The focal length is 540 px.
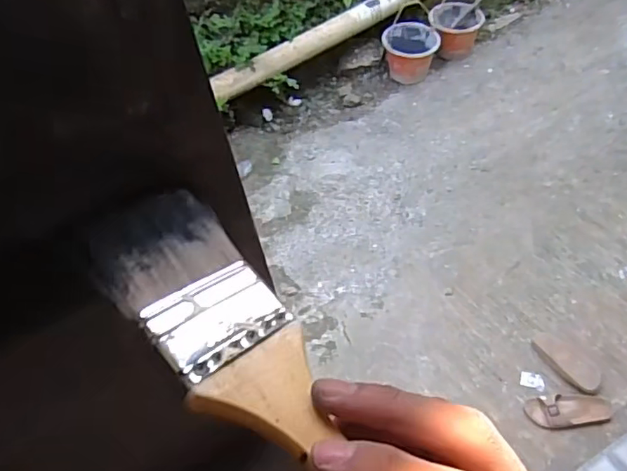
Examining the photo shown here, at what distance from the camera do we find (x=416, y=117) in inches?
102.14

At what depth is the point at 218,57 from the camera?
98.32 inches

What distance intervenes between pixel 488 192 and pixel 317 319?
933 millimetres

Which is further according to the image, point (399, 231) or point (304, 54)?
point (304, 54)

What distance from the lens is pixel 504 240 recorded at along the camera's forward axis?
209.6 centimetres

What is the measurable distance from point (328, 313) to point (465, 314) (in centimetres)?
48.3

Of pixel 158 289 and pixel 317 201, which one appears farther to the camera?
pixel 317 201

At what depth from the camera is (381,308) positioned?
1936 millimetres

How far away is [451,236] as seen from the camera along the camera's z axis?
2121mm

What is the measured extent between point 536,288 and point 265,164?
4.250 feet

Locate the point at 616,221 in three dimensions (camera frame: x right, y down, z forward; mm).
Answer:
(1216, -56, 2100)

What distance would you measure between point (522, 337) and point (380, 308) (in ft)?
1.62

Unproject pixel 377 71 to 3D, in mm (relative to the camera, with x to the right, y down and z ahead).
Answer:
(337, -857, 2847)

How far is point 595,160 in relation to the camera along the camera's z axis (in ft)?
7.58

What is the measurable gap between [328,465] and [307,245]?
202.8 cm

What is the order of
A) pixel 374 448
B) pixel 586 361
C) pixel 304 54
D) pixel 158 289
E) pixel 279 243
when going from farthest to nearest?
pixel 304 54 > pixel 279 243 > pixel 586 361 > pixel 158 289 > pixel 374 448

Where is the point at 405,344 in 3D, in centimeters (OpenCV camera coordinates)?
(31.8, 37.4, 185.0)

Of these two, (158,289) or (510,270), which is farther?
(510,270)

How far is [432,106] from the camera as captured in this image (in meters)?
2.66

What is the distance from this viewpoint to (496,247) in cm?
207.0

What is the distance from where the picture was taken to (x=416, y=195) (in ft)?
7.50

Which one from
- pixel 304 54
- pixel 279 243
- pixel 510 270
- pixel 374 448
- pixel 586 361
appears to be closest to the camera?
pixel 374 448

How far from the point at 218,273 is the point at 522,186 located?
2.32m
